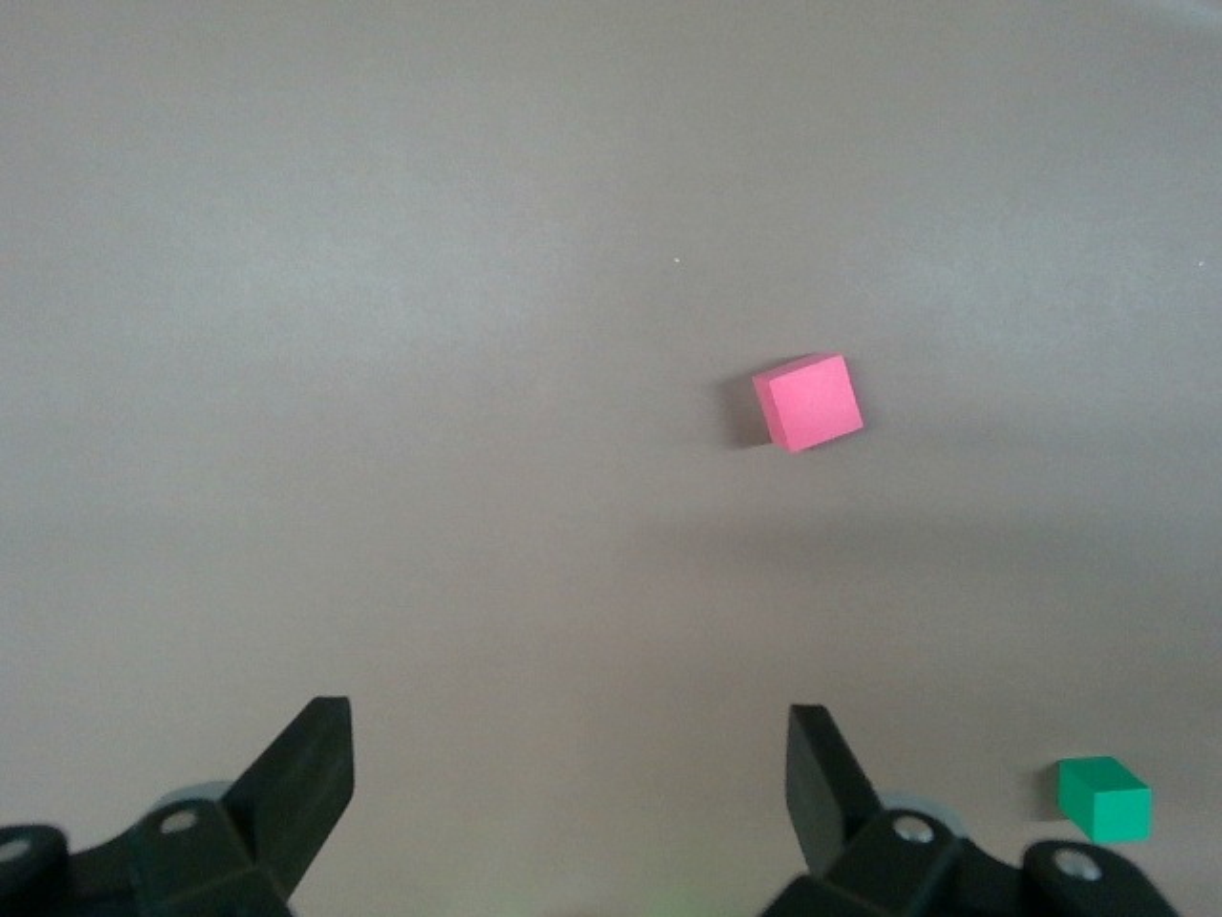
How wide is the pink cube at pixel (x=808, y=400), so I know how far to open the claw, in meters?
0.067
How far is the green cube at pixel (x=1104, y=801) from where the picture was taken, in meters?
0.630
